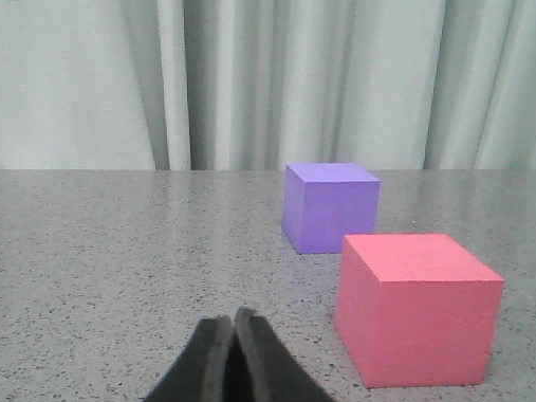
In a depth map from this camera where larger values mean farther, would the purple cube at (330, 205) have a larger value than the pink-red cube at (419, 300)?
Yes
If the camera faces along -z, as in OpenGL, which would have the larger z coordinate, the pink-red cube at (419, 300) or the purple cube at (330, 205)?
The pink-red cube
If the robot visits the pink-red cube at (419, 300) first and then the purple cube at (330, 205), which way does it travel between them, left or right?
Left
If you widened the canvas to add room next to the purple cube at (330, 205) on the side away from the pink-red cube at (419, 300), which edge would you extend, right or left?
Left
